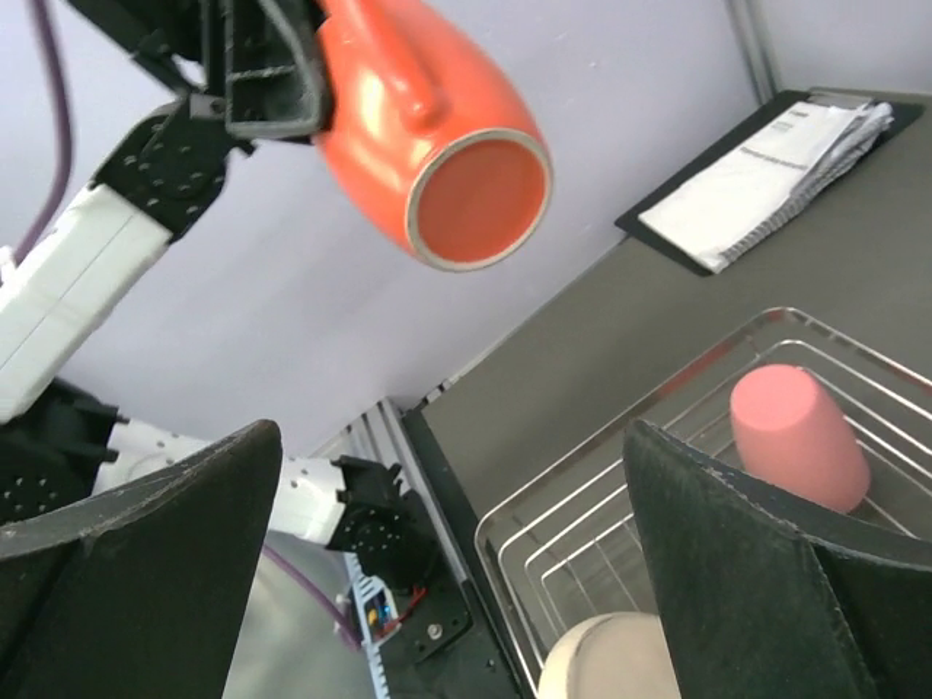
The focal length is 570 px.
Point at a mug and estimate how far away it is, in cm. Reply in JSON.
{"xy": [431, 144], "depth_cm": 17.9}
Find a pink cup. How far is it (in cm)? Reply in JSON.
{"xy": [794, 437], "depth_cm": 35.4}
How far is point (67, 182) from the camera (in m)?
0.588
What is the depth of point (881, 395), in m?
0.461
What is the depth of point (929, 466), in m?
0.410
